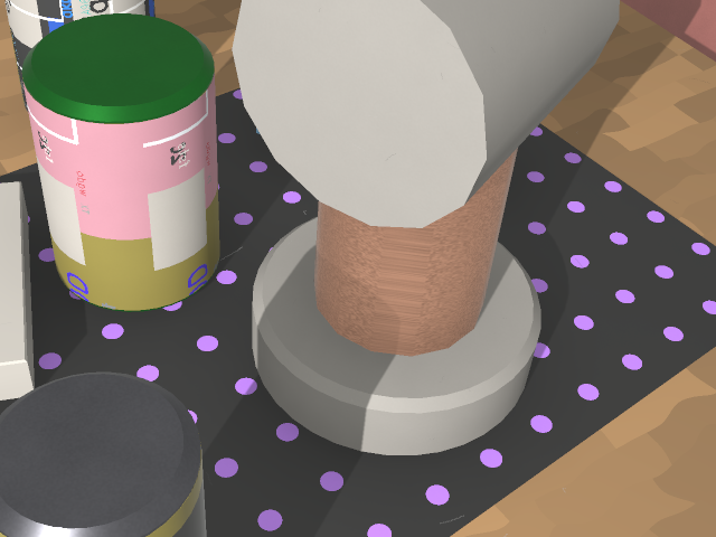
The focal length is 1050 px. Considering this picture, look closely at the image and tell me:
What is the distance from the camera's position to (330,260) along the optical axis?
1.307 feet

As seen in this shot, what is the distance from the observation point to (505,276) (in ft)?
1.47

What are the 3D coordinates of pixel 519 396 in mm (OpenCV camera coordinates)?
(68, 54, 438)

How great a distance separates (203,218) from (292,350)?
0.253 ft

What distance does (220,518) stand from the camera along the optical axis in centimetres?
39.2

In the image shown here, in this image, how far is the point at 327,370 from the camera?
40.2 cm

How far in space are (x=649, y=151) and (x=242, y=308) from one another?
0.25 m

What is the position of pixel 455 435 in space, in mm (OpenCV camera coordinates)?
(39, 66, 413)

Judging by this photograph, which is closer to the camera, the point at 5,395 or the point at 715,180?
the point at 5,395

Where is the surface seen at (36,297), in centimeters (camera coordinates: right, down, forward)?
(-14.3, 1.3, 46.7)

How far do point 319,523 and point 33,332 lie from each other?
0.15 m

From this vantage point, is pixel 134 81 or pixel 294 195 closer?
pixel 134 81

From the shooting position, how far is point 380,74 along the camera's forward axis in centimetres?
30.6

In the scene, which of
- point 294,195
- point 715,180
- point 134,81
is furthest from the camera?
point 715,180

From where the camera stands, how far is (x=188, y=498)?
0.25m

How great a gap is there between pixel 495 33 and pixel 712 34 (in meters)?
0.47

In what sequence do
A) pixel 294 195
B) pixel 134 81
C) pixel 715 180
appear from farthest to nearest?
1. pixel 715 180
2. pixel 294 195
3. pixel 134 81

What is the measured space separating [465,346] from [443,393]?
0.088 ft

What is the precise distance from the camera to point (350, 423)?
40.4 centimetres

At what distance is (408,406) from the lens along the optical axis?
395 millimetres

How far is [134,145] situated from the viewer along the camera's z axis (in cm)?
39.8

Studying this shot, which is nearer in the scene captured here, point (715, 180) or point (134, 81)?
point (134, 81)

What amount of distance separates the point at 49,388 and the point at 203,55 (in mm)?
194
